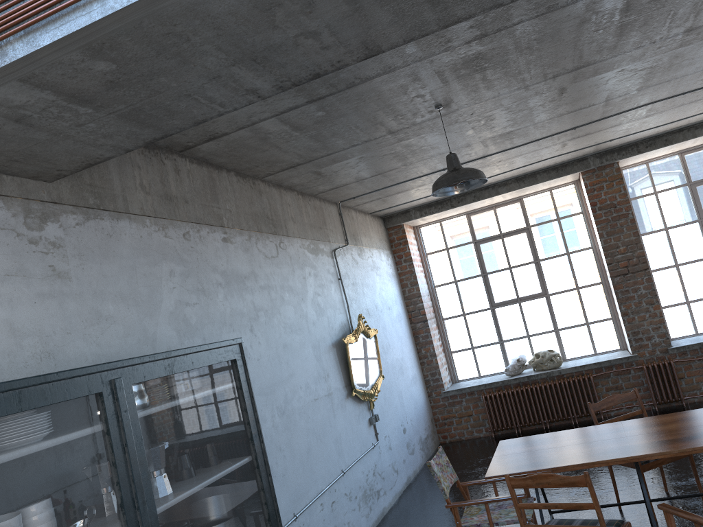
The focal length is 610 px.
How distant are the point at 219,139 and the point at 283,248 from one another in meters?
1.72

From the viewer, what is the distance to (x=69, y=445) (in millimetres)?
2538

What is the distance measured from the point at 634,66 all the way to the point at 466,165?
2.67 meters

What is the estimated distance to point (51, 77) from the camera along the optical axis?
2408 millimetres

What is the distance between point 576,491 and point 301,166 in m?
4.41

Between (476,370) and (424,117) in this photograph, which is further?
(476,370)

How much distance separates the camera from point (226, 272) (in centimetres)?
516

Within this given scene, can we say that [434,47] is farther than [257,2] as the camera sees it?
Yes

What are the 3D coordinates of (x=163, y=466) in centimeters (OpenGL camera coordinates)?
(-94, -101, -302)

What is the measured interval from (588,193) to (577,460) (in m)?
5.95

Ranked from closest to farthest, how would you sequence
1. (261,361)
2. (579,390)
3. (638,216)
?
(261,361) → (579,390) → (638,216)

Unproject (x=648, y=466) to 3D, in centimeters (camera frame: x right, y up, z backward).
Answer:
(256, -176, -526)

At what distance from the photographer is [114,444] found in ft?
8.98

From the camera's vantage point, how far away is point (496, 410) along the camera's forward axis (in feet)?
31.3

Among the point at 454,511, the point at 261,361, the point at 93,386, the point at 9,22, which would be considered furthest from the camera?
the point at 261,361

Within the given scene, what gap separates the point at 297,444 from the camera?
18.2 ft

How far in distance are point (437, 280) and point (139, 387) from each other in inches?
328

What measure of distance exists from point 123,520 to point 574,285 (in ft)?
29.0

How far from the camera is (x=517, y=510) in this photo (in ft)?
13.4

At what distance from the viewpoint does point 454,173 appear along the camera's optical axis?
508 centimetres

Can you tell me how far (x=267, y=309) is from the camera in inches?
223

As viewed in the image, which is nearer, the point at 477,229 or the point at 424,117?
the point at 424,117

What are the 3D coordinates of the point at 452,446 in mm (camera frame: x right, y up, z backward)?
(1608, -2904, -9665)
